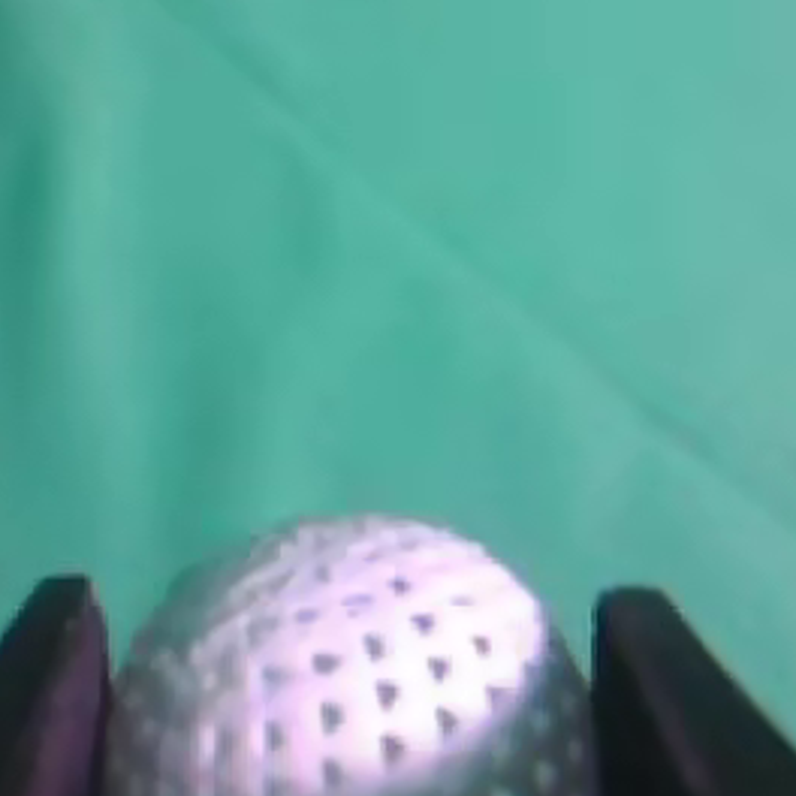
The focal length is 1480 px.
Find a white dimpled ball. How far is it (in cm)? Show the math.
Position in the image: (351, 785)
Endpoints: (110, 777), (592, 777)
Size in pixels = 592 - 110 = 482 px
Actual size ≈ 3.4 cm
Distance = focal length × actual size / size in pixels = 1480 × 3.4 / 482 = 10.4 cm
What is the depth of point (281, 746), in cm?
10.0
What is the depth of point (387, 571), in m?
0.11
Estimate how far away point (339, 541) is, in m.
0.11
